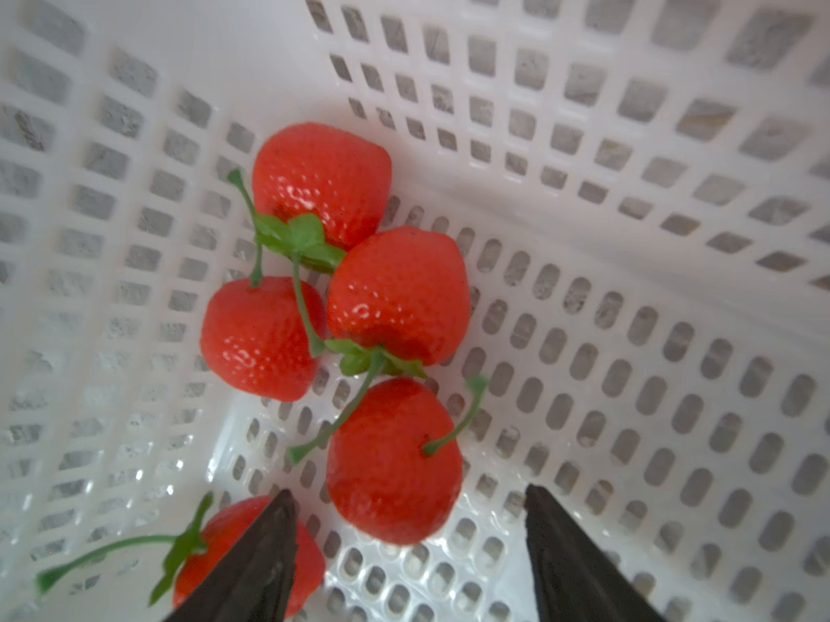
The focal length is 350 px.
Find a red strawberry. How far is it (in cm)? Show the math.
Position in the image: (325, 173)
Edges: (308, 212), (344, 131)
Span in pixels = √((344 - 308)² + (212 - 131)²) = 89 px
True span ≈ 2.5 cm
Depth = focal length × true span / span in pixels = 350 × 2.5 / 89 = 9.8 cm
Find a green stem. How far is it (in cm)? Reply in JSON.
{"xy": [377, 360], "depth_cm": 9.3}
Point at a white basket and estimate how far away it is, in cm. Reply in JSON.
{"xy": [670, 166], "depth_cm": 7.8}
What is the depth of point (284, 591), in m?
0.07
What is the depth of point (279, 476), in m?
0.15
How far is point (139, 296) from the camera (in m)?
0.10
